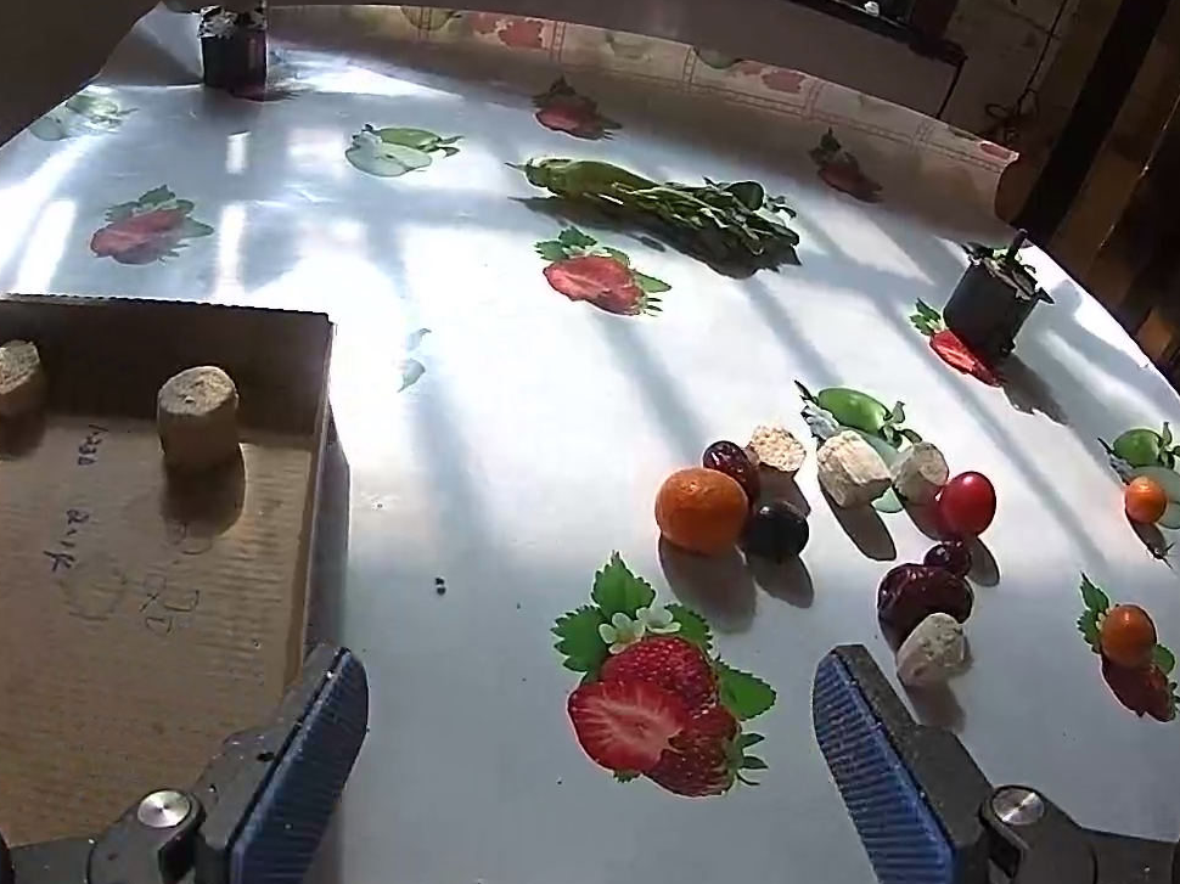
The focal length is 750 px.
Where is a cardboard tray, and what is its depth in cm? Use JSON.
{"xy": [23, 636], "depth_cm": 18.8}
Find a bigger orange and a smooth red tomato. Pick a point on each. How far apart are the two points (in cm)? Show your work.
Bigger orange: at (700, 505), depth ≈ 27.3 cm
Smooth red tomato: at (962, 505), depth ≈ 32.1 cm
Difference across the image ≈ 13.5 cm
Depth difference = 32.1 − 27.3 = 4.8 cm
Distance = √(difference across the image² + depth difference²) = √(13.5² + 4.8²) = 14.3 cm
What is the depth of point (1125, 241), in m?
1.14
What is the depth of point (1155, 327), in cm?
129.5
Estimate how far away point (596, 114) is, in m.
0.60
